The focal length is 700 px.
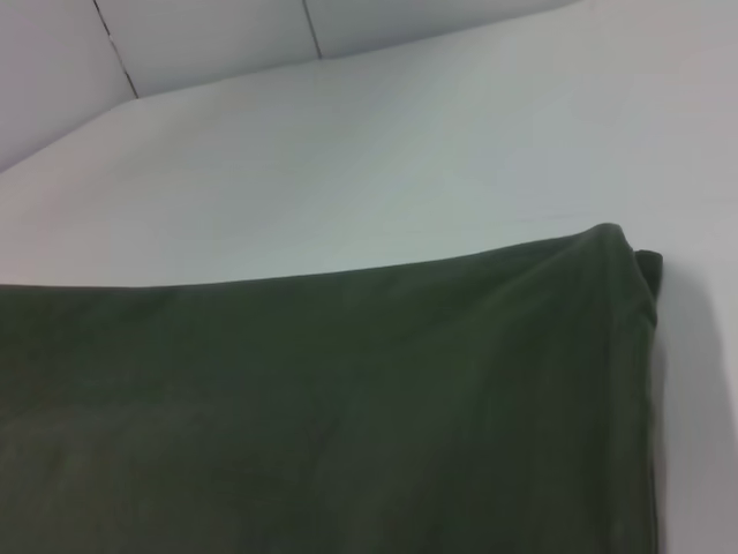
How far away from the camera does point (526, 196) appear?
1.514 feet

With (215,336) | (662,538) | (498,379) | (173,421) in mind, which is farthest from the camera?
(215,336)

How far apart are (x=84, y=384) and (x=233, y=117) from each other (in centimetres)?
57.2

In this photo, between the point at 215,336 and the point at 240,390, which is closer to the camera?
the point at 240,390

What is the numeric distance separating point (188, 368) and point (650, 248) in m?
0.255

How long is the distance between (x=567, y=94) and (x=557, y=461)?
44.2 cm

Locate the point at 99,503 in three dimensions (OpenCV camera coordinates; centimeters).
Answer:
(-12.1, 9.8, 30.8)

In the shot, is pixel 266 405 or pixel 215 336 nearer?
pixel 266 405

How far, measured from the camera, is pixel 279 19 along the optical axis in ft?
3.434

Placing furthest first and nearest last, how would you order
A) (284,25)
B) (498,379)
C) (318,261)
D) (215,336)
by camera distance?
(284,25) > (318,261) > (215,336) > (498,379)

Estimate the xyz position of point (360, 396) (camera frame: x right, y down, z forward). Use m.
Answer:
(-0.007, 0.053, 0.318)

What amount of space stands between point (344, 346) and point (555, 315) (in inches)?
4.17

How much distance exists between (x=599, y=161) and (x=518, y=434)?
27.0 centimetres

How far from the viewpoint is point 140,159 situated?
2.788 feet

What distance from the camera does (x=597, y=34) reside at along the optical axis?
0.758m

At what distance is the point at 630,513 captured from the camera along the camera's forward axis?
228mm

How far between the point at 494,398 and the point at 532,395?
15mm

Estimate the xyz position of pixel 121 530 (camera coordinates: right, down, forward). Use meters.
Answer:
(-0.104, 0.103, 0.290)

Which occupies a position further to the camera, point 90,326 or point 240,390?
point 90,326

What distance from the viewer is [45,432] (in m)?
0.372

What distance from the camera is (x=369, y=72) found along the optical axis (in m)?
0.908

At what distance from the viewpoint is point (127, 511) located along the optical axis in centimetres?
29.8

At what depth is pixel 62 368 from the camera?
1.403ft
